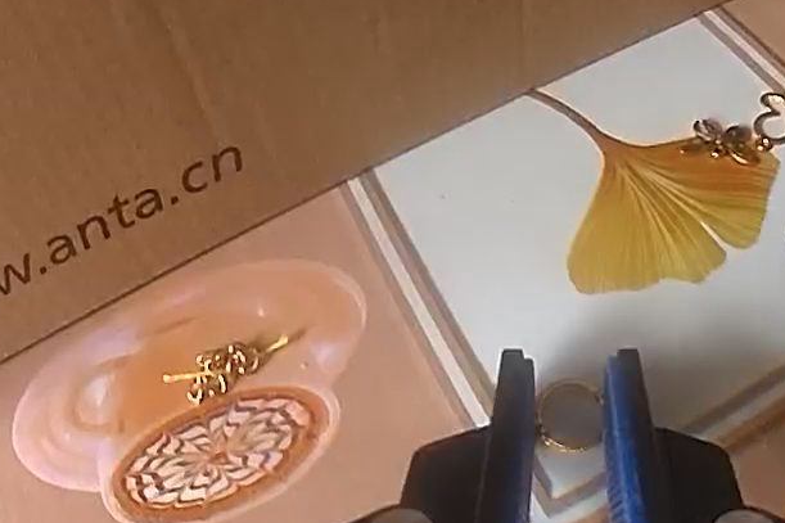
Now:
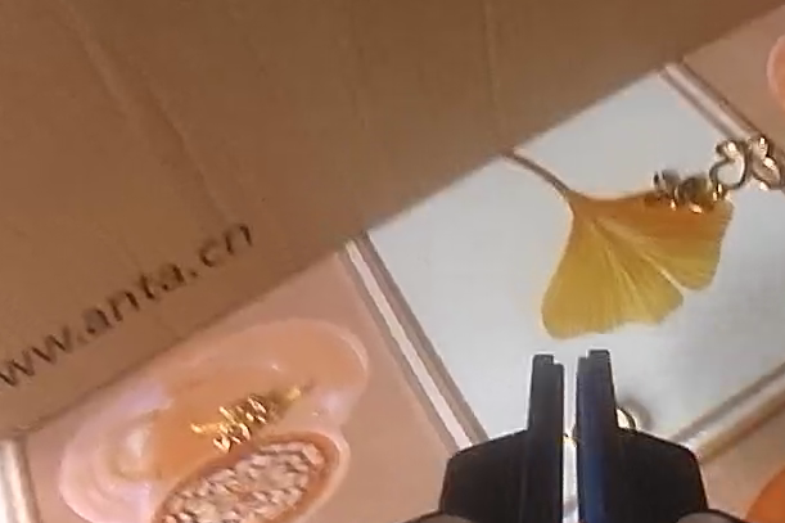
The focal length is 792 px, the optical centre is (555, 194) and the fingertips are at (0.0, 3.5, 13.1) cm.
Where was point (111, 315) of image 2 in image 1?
[79, 243]
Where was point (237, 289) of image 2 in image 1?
[224, 222]
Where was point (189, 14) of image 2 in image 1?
out of view
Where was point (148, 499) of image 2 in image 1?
[107, 455]
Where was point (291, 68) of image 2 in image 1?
out of view
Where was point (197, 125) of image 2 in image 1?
[190, 23]
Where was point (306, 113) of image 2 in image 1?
[316, 21]
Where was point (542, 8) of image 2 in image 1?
out of view
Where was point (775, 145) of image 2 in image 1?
out of view
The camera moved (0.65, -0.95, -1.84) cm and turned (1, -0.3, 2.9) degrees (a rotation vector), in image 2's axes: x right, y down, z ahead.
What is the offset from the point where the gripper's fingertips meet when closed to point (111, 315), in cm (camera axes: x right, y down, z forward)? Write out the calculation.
Match in image 1: (79, 243)
Lens distortion: too large to triangulate
Depth ≈ 14.2 cm
Right of the camera ≈ -9.1 cm
Down from the camera ≈ 2.5 cm
From the fingertips = (right, down, depth) - fingertips = (-9.1, 2.5, 14.2) - (0.0, 3.5, 13.1) = (-9.1, -1.0, 1.1) cm
Is that point where the fingertips would close? no
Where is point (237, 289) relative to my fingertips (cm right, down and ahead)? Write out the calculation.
Match in image 1: (224, 222)
Lens distortion: too large to triangulate
Depth ≈ 16.2 cm
Right of the camera ≈ -6.9 cm
Down from the camera ≈ 2.1 cm
From the fingertips = (right, down, depth) - fingertips = (-6.9, 2.1, 16.2) - (0.0, 3.5, 13.1) = (-6.9, -1.4, 3.1) cm
Is that point where the fingertips would close? no
